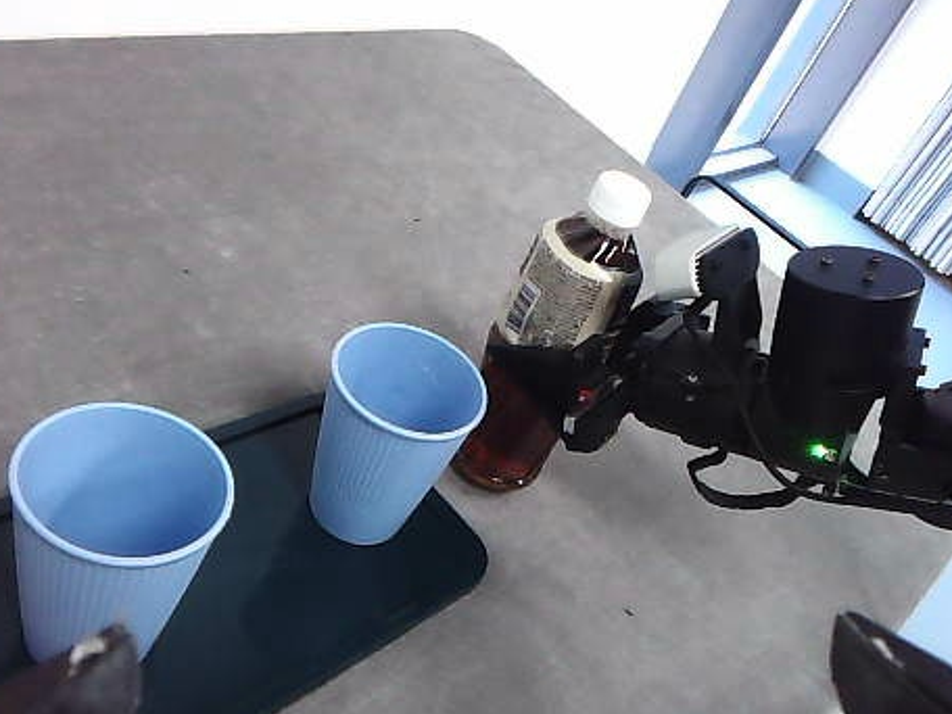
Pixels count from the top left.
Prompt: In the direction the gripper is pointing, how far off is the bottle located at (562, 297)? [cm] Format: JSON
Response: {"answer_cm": 41.2}

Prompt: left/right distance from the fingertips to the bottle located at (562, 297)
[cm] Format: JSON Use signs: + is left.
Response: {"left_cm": -4.1}

